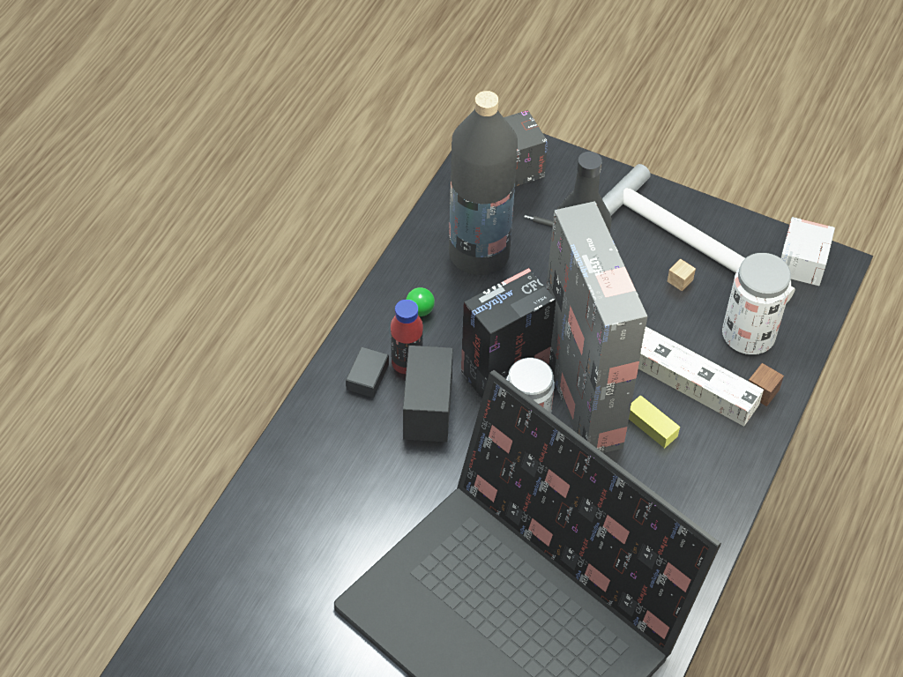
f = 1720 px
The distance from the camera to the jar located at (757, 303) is 7.4 feet.
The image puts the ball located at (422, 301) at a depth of 7.8 feet.
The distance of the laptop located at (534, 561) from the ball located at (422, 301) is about 1.4 feet.
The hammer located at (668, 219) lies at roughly 8.1 feet from the camera.
